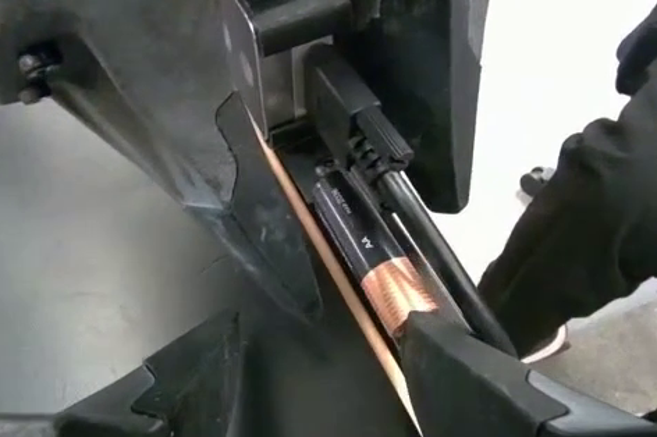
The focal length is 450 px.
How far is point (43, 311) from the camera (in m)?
0.17
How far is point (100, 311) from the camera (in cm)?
17.0
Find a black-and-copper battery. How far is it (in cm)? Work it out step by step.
Pixel: (382, 269)
Edge pixels: (346, 262), (392, 234)
Size in the image = sqrt((392 - 346)^2 + (262 - 234)^2) = 54 px
Physical size ≈ 1.4 cm
Distance = focal length * physical size / size in the image = 450 * 1.4 / 54 = 11.7 cm
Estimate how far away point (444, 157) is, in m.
0.14
